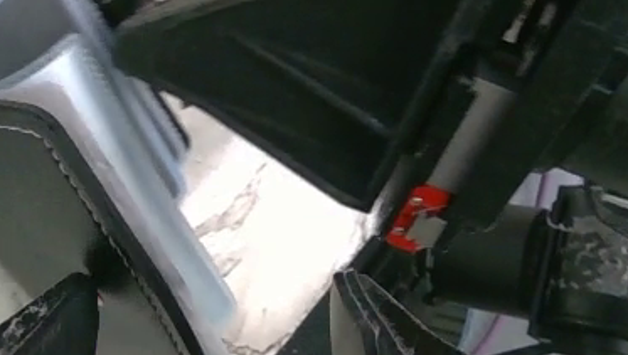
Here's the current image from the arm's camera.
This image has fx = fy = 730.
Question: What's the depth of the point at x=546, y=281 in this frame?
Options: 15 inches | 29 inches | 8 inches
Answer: 15 inches

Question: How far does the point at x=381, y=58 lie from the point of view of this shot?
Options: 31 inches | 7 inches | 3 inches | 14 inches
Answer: 7 inches

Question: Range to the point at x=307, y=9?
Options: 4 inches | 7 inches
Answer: 7 inches

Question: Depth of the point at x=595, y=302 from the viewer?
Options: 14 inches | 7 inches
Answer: 14 inches

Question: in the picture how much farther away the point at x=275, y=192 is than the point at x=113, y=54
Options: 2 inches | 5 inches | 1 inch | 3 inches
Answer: 5 inches

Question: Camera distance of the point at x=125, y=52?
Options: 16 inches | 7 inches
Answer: 7 inches

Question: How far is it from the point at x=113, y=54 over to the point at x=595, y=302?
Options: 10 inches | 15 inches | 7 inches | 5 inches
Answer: 10 inches

